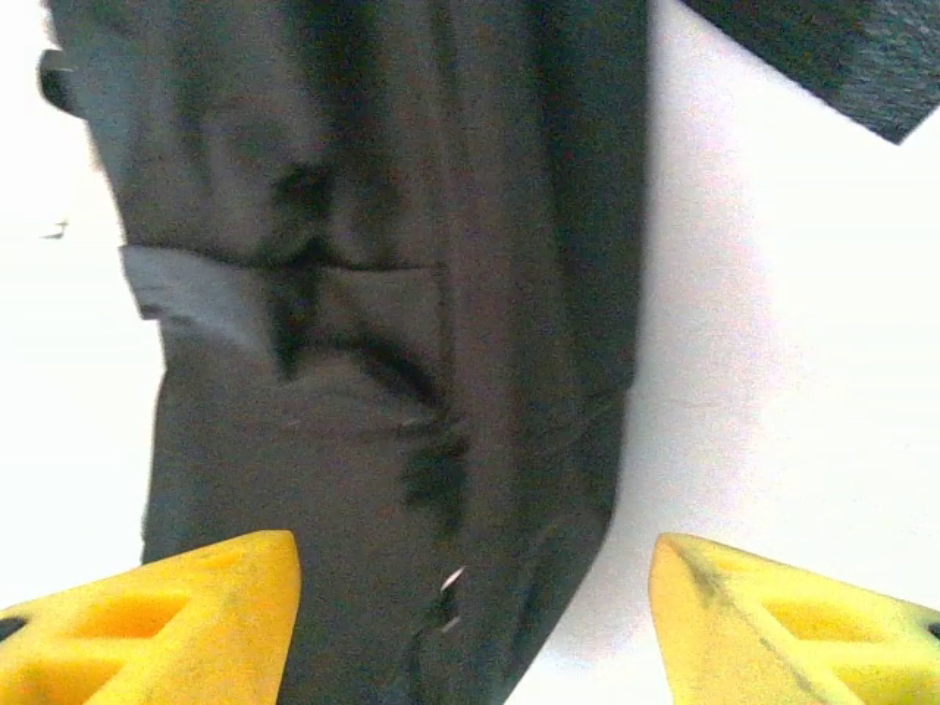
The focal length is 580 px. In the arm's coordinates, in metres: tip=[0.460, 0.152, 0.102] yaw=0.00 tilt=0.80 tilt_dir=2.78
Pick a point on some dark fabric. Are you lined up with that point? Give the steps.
Dark fabric: pixel (379, 199)
Going straight down, the gripper lands at: (698, 431)
Error right in the image ≈ -0.067 m
Error up in the image ≈ 0.061 m
Image right, in the arm's axes = (cos(yaw), sin(yaw)) = (cos(0.00), sin(0.00)) = (1.000, 0.000)
Image up, in the arm's axes = (-sin(yaw), cos(yaw)) = (0.000, 1.000)
Move = error right × image right + error up × image up = -0.067 × (1.000, 0.000) + 0.061 × (0.000, 1.000) = (-0.067, 0.061) m
New position = tip + move = (0.460, 0.152) + (-0.067, 0.061) = (0.393, 0.213) m
Length of the move = √((-0.067)² + 0.061²) = 0.091 m
Lined up (within 0.02 m)? 0.091 ≥ 0.02, so no
